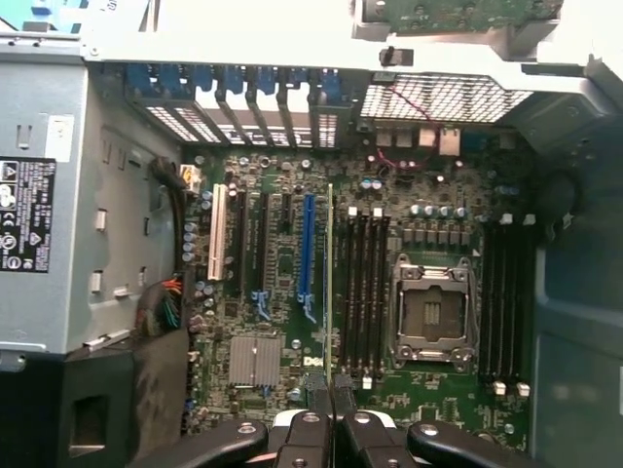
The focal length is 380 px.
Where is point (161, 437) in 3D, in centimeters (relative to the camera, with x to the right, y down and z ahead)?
(-11.1, 14.7, 28.2)

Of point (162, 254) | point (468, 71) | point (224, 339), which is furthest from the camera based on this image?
point (224, 339)

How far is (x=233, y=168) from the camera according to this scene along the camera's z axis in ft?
1.176

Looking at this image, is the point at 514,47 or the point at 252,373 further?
the point at 514,47

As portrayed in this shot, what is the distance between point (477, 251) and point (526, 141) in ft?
0.362

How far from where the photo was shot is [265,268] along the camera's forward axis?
1.137ft

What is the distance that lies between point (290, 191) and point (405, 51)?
6.90 inches

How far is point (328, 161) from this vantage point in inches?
14.03

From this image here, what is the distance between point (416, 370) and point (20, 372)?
292 millimetres

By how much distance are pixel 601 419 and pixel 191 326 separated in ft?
1.047

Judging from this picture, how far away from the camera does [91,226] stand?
227mm

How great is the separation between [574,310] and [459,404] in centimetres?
12.7

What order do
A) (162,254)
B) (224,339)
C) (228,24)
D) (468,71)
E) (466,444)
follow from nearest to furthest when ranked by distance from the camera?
(466,444), (468,71), (162,254), (224,339), (228,24)

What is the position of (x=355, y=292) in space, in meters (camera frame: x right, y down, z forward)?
(0.041, 0.048, 0.347)

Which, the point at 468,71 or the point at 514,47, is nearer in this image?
the point at 468,71

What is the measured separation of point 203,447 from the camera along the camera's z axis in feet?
0.256

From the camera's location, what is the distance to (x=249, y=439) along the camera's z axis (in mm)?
82

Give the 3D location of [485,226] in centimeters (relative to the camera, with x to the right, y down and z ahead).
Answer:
(15.9, -1.1, 34.7)

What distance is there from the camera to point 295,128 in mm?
301

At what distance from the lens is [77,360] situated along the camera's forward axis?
8.31 inches

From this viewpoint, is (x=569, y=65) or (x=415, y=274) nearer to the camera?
(x=569, y=65)

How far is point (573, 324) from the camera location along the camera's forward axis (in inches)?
11.41

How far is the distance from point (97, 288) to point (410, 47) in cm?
23.1
